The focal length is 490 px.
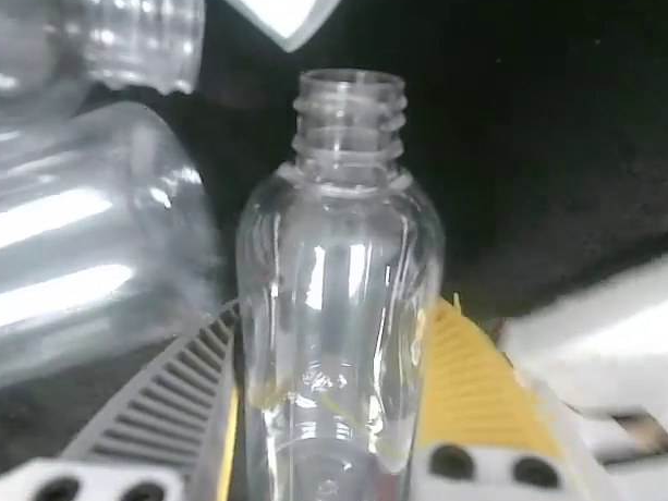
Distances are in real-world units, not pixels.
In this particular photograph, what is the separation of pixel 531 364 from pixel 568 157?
0.061 m

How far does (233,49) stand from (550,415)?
109 millimetres

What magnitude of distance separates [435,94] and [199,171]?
0.199 ft

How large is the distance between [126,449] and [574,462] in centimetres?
9.0

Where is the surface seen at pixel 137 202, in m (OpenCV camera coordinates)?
(-0.046, -0.011, 0.117)

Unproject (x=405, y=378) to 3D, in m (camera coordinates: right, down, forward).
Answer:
(0.019, 0.033, 0.130)

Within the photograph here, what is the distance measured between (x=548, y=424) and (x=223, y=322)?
87 mm

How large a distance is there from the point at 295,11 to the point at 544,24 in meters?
0.057

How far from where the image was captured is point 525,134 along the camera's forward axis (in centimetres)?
12.6

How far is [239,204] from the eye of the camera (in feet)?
0.420

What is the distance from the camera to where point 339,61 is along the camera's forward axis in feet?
0.373

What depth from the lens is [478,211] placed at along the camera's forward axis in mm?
135

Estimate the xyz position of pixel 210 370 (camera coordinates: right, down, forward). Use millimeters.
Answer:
(-32, 31, 128)

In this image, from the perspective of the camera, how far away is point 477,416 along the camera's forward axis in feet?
0.373

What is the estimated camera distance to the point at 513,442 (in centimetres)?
10.6

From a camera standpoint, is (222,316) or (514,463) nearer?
(514,463)

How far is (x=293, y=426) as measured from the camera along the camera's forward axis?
5.12 inches

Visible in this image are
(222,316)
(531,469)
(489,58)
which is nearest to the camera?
(531,469)

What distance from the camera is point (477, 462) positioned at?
9.6 cm

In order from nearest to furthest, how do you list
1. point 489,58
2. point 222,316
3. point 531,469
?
1. point 531,469
2. point 489,58
3. point 222,316

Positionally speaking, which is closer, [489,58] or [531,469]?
[531,469]

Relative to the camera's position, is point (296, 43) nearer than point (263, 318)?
Yes

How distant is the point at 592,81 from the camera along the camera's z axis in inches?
4.77
